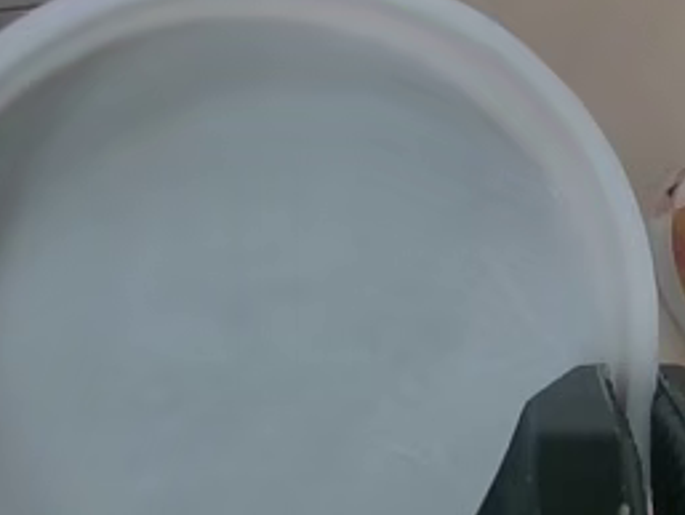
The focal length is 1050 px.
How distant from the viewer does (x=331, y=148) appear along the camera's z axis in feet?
0.346

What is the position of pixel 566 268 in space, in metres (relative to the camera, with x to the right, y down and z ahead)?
(0.022, 0.001, 0.104)

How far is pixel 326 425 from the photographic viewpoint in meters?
0.110

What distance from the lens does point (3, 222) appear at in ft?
0.344

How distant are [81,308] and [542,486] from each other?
54 millimetres

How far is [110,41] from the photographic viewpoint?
97 millimetres

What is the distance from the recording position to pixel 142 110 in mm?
103

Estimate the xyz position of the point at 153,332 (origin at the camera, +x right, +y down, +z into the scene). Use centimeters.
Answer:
(-1.8, 0.8, 10.9)

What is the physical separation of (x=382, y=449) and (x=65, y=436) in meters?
0.031

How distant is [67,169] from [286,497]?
38 mm

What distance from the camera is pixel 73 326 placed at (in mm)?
108

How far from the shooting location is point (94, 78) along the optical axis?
0.099m

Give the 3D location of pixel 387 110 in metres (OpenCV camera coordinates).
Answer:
(0.005, -0.014, 0.103)

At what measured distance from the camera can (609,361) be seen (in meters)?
0.099

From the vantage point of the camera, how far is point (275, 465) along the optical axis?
10.9cm

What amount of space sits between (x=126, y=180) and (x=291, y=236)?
1.6cm
